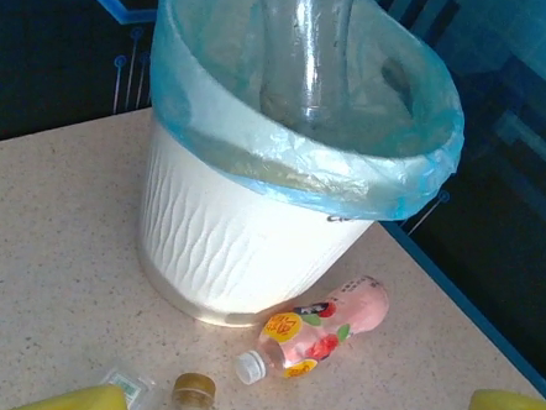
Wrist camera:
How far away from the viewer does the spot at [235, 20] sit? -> The spot at [235, 20] appears at a camera distance of 48.1 cm.
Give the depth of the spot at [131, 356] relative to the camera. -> The spot at [131, 356] appears at a camera distance of 48.3 cm.
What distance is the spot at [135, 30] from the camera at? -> The distance between the lens and the spot at [135, 30] is 62.3 cm.
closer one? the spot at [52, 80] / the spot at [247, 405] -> When the spot at [52, 80] and the spot at [247, 405] are compared by distance to the camera, the closer is the spot at [247, 405].
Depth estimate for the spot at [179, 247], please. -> The spot at [179, 247] lies at roughly 45.6 cm from the camera.
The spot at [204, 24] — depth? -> The estimated depth of the spot at [204, 24] from the camera is 46.0 cm.
